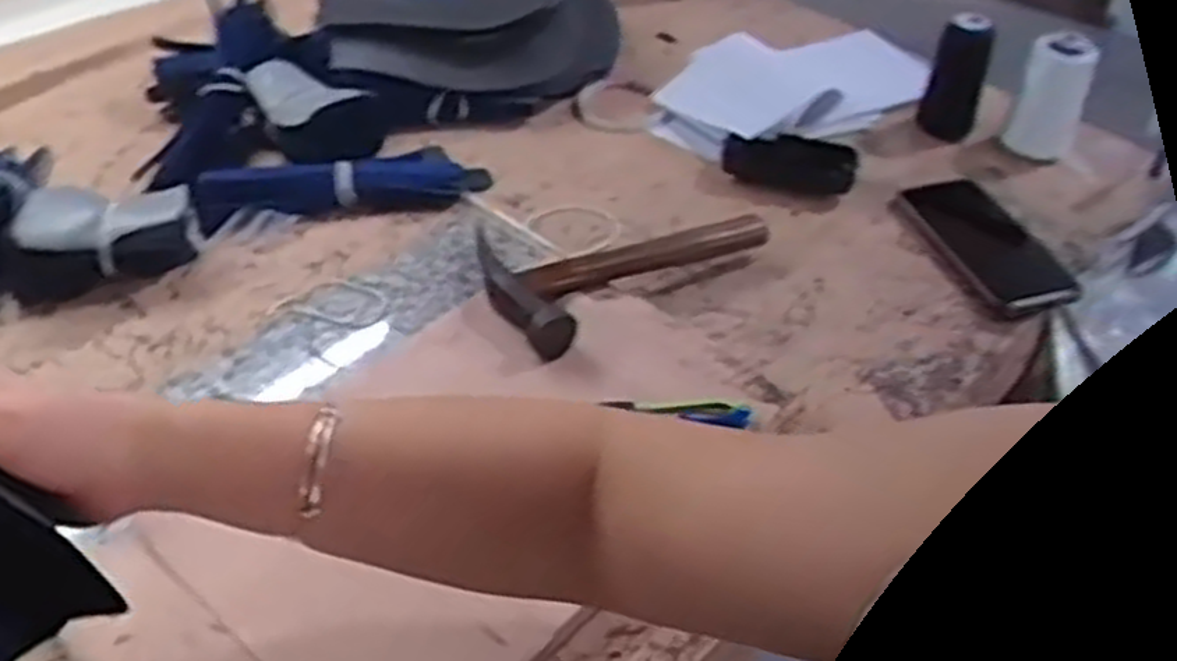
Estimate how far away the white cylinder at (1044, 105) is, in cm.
95.4
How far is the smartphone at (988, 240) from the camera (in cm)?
84.2
